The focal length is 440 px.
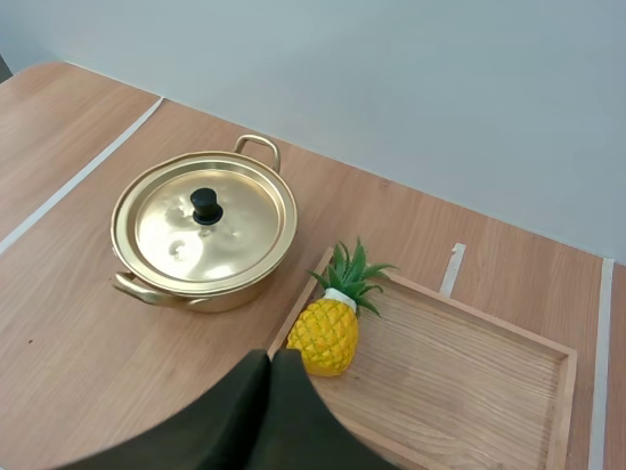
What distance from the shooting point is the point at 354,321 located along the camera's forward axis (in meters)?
0.376

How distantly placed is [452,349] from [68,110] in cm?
57.5

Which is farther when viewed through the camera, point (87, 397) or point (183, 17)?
point (183, 17)

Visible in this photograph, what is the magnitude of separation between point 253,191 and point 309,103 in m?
0.149

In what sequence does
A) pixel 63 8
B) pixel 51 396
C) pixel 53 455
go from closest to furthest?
1. pixel 53 455
2. pixel 51 396
3. pixel 63 8

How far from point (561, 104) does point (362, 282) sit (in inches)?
9.54

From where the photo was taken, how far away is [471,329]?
1.397 ft

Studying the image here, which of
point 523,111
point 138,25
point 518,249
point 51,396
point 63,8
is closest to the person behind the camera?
point 51,396

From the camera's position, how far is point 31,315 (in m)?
0.425

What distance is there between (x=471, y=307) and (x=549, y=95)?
0.208 m

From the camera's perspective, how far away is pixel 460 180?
0.509 m

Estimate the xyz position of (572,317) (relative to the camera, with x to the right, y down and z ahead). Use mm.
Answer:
(271, 86, 448)

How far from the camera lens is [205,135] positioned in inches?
23.31

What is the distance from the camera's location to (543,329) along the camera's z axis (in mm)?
439

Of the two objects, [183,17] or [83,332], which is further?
[183,17]

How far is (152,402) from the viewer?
38.2 centimetres

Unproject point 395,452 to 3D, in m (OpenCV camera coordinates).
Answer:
(0.066, 0.175, 0.348)

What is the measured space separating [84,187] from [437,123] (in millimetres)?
410

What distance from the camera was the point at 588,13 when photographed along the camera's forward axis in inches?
13.22

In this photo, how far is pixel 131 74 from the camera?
2.060 feet

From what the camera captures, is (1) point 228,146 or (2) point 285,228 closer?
(2) point 285,228

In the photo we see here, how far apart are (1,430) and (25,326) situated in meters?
0.095

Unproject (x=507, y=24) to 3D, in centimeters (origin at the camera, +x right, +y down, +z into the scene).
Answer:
(16.3, -17.6, 36.7)
